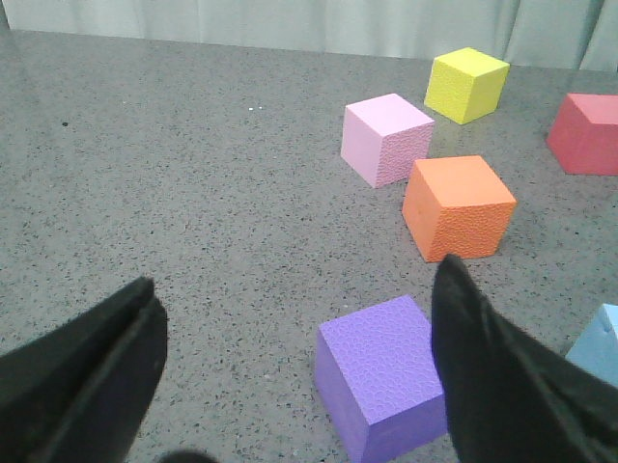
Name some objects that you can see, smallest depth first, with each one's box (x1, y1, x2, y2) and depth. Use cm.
purple cube: [315, 295, 447, 463], 24.0 cm
orange cube: [403, 155, 517, 261], 34.7 cm
pink cube: [341, 94, 434, 188], 41.9 cm
pink cube: [547, 94, 618, 176], 46.3 cm
yellow cube: [425, 47, 510, 124], 52.9 cm

